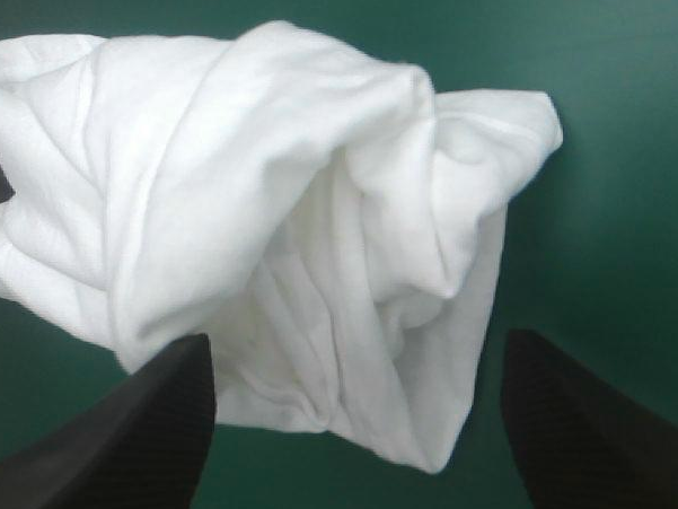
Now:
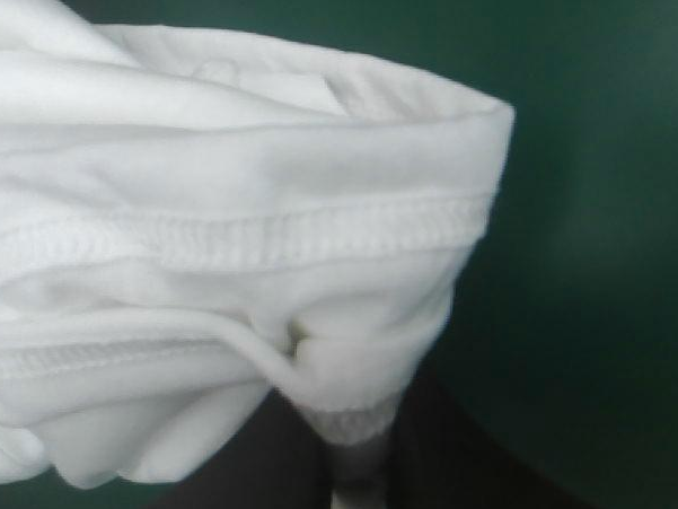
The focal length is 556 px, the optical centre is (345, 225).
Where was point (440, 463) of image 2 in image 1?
on the gripper
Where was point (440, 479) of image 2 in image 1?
on the gripper
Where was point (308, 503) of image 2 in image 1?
on the gripper
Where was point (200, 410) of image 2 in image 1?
out of view
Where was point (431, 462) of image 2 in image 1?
on the gripper
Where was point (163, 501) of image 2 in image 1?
on the gripper
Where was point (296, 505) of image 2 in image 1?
on the gripper
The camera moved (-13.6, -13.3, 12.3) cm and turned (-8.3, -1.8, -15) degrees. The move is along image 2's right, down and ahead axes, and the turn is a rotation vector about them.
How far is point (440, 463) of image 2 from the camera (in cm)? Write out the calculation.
Match in image 1: it moves with the camera, so can't triangulate
Depth ~ 7.2 cm
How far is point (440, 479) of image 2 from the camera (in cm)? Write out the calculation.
Match in image 1: it moves with the camera, so can't triangulate
Depth ~ 6.8 cm
